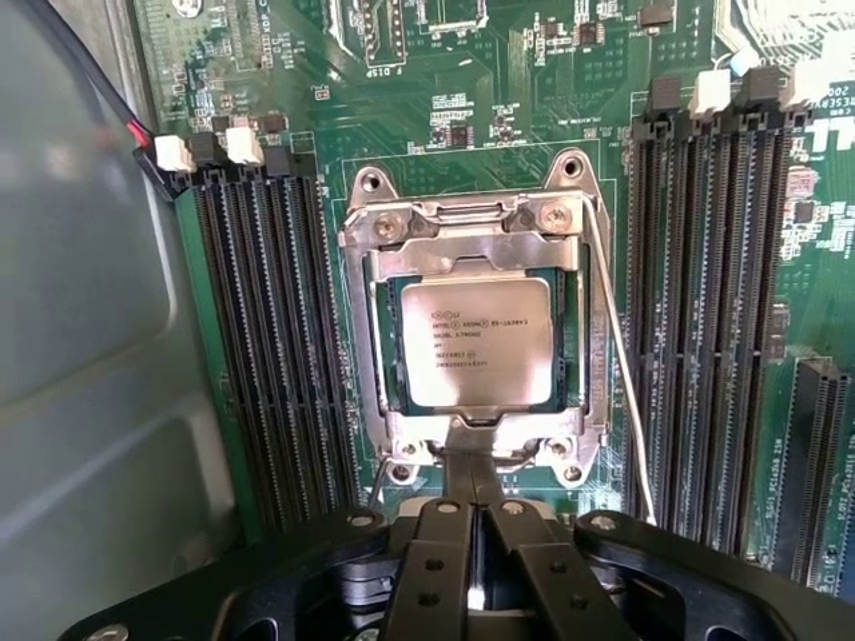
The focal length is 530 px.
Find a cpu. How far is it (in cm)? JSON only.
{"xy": [480, 342], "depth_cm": 15.2}
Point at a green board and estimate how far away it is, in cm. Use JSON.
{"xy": [441, 80], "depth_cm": 14.1}
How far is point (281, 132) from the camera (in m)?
0.151
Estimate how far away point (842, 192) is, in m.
0.135
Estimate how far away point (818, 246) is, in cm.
14.0
